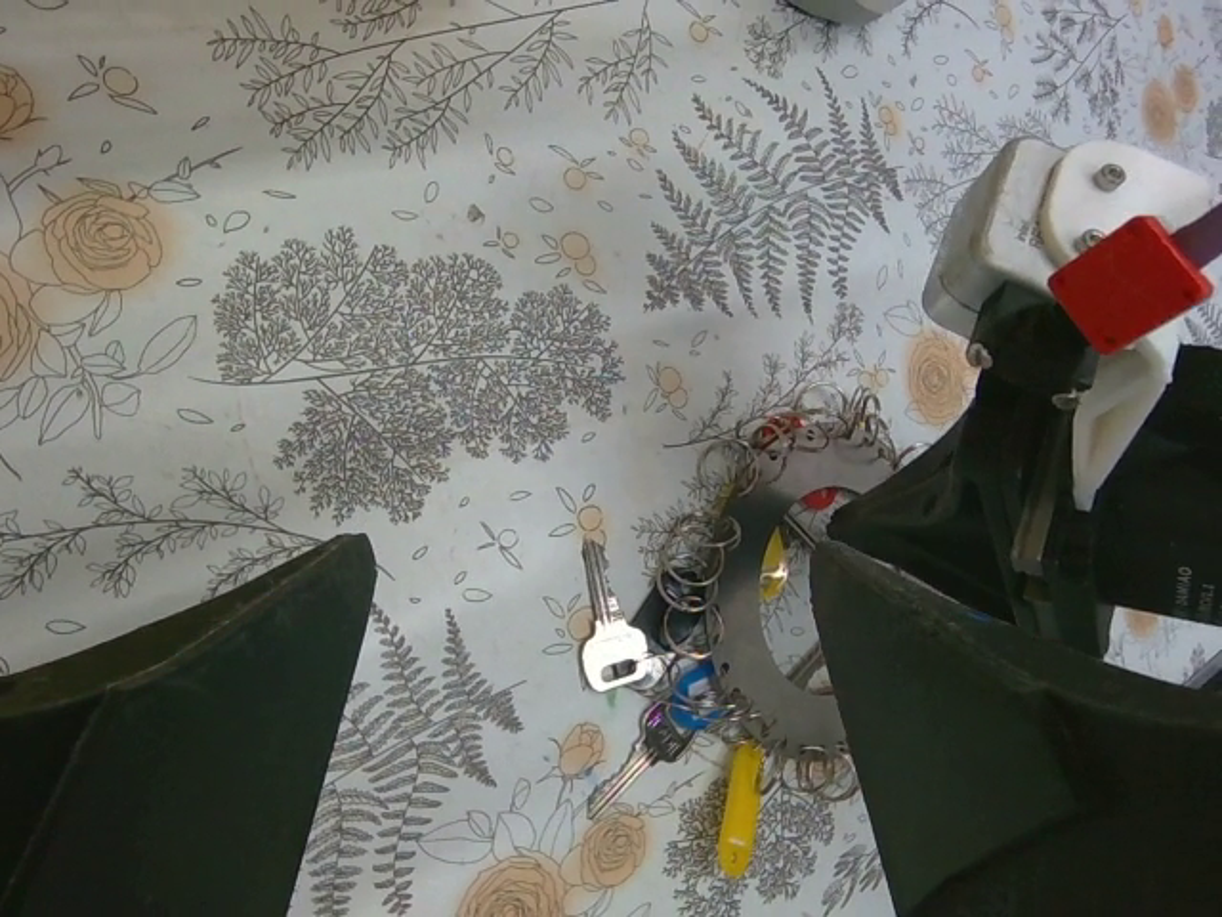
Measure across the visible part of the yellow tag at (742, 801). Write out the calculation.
True size ≈ 4.9 cm
Endpoints: (732, 878), (750, 741)
Size in the image = √((750 - 732)² + (878 - 741)²) = 138 px
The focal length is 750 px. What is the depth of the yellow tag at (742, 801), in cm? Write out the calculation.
Depth = focal length × true size / size in the image = 750 × 4.9 / 138 = 26.6 cm
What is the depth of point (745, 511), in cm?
29.6
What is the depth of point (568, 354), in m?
0.262
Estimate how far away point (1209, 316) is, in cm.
48.8
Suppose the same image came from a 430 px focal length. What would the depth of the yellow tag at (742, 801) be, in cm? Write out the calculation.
Depth = focal length × true size / size in the image = 430 × 4.9 / 138 = 15.3 cm
